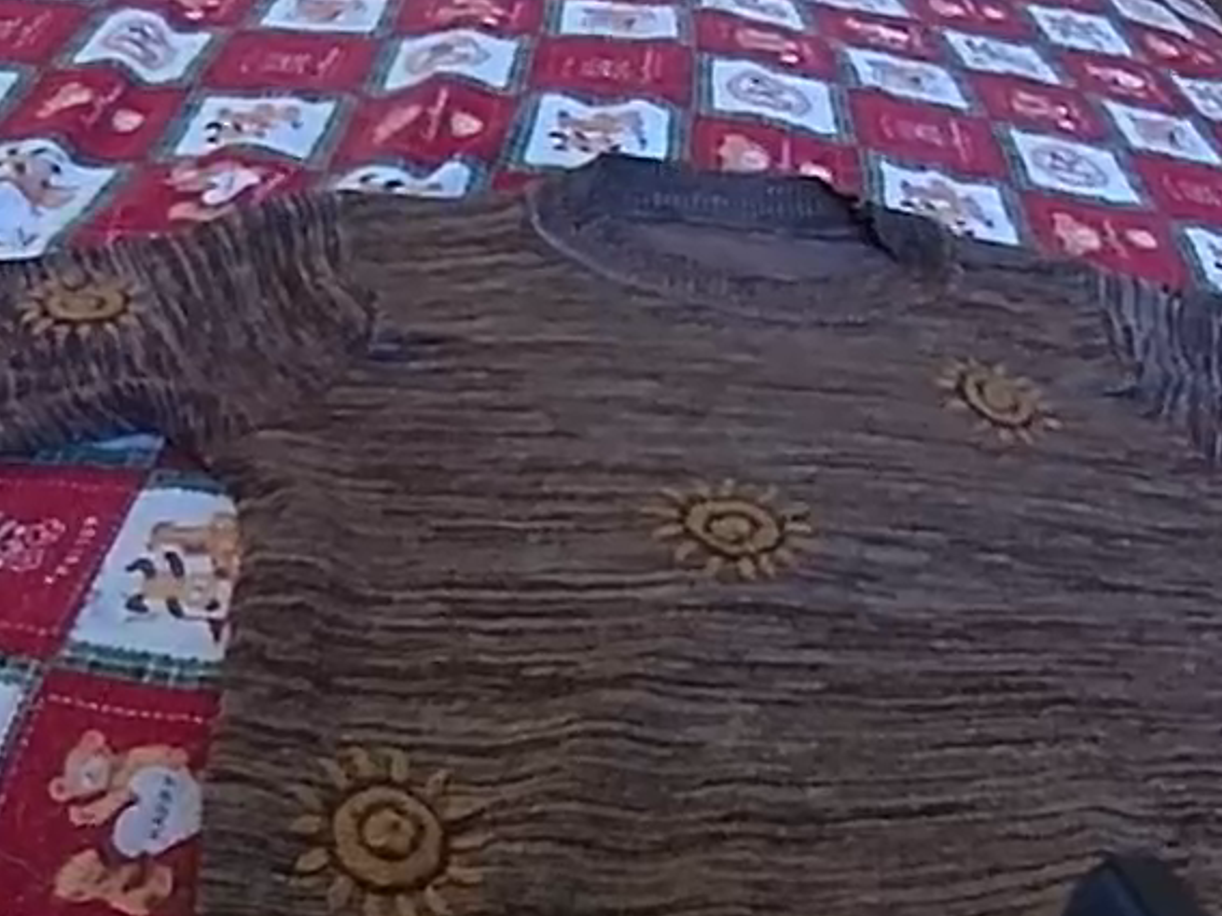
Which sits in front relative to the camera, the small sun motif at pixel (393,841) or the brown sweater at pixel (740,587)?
small sun motif
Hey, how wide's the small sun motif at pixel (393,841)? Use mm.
51
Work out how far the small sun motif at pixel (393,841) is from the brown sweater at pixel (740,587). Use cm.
14.0
